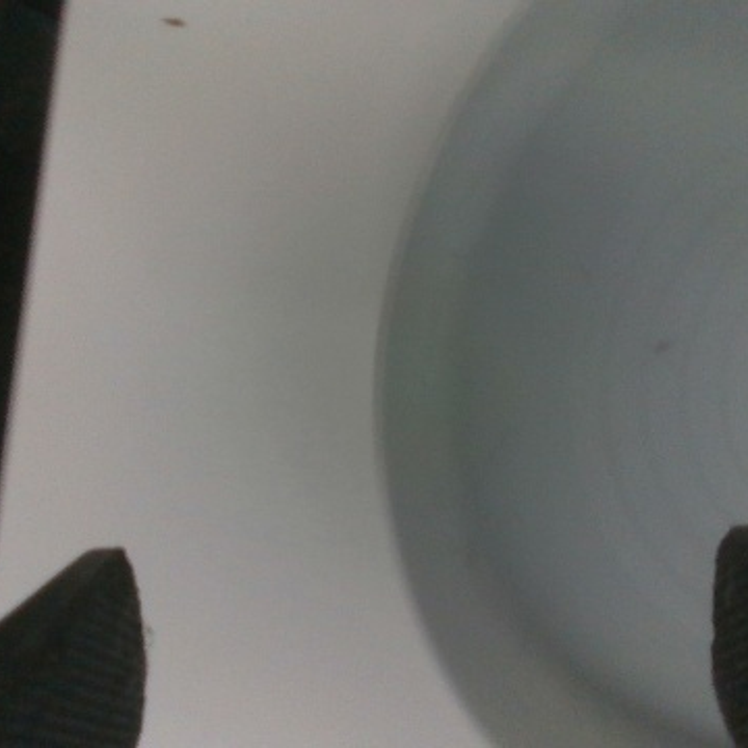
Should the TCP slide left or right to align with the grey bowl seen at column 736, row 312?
Looks like right.
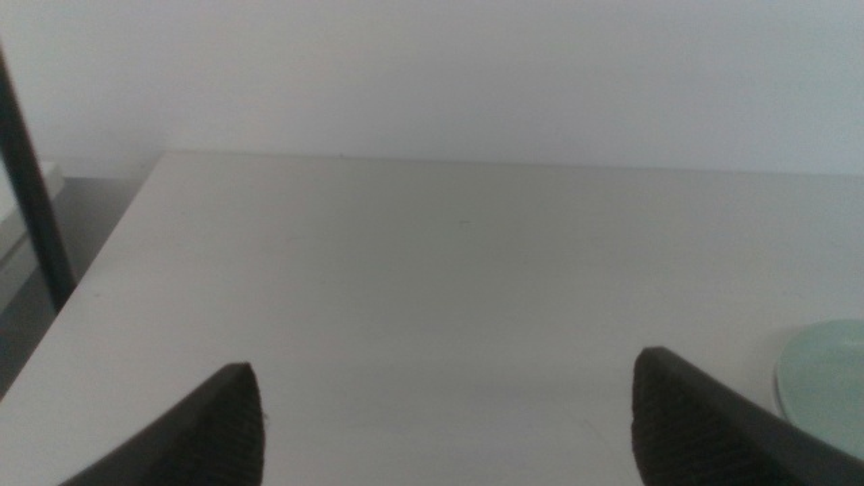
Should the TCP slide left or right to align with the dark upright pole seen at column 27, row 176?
Looks like left.
